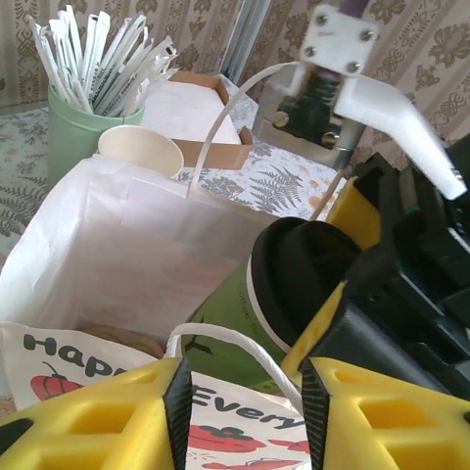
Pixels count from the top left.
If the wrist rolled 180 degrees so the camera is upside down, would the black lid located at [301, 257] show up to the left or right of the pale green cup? left
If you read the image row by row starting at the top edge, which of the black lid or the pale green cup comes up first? the pale green cup
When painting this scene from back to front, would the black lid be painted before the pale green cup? no
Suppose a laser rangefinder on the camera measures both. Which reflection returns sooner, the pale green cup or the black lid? the black lid
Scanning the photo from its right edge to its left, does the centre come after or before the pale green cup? before
